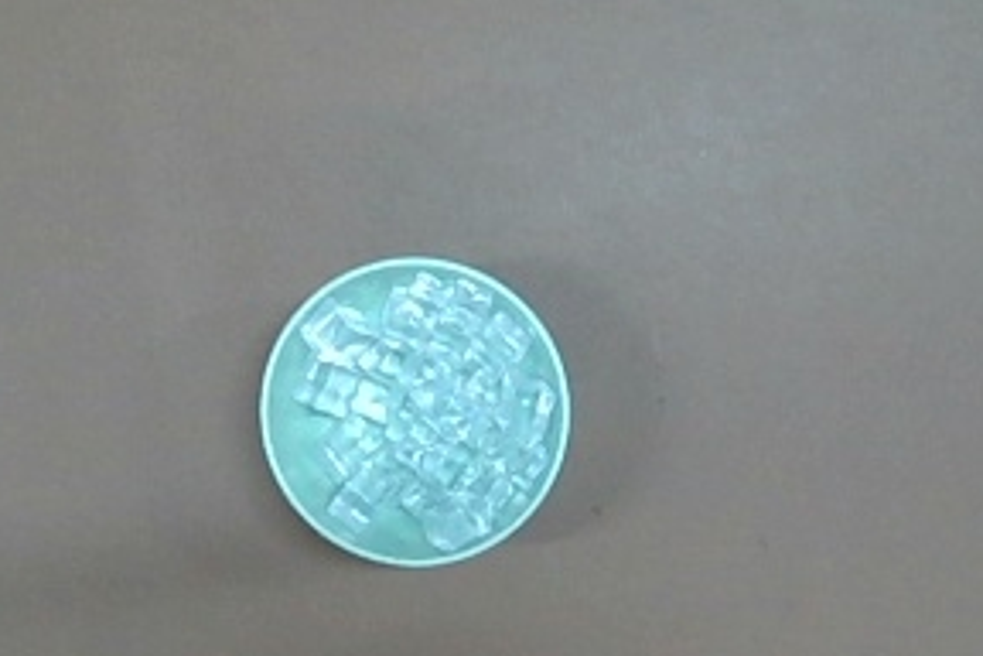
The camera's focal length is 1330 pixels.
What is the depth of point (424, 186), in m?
0.614
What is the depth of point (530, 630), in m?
0.640
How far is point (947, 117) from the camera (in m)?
0.612
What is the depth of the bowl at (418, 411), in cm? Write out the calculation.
Real span ≈ 13.7 cm
Opposite edges: (304, 523), (524, 303)
Span in the image = √((524 − 304)² + (523 − 303)²) = 311 px
Distance from the camera = focal length × real span / span in the image = 1330 × 13.7 / 311 = 58.6 cm
